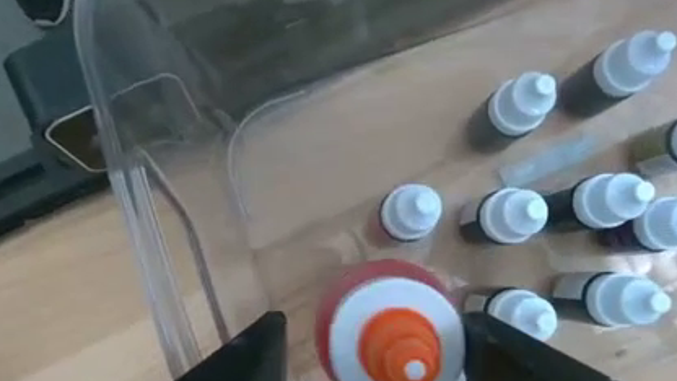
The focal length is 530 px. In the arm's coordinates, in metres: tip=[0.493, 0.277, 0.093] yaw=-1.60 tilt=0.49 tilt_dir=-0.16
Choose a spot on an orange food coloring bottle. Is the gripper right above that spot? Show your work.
Orange food coloring bottle: pixel (393, 345)
Going straight down, the gripper lands at: (365, 339)
Gap right in the image ~ 0.003 m
Gap up in the image ~ 0.000 m
Image right, in the arm's axes = (cos(yaw), sin(yaw)) = (cos(-1.60), sin(-1.60)) = (-0.029, -1.000)
Image up, in the arm's axes = (-sin(yaw), cos(yaw)) = (1.000, -0.029)
Move = gap right * image right + gap up * image up = 0.003 * (-0.029, -1.000) + 0.000 * (1.000, -0.029) = (0.000, -0.003) m
New position = tip + move = (0.493, 0.277) + (0.000, -0.003) = (0.493, 0.274) m
Length of the move = sqrt(0.000**2 + (-0.003)**2) = 0.003 m
Lined up (within 0.02 m)? 0.003 < 0.02, so yes
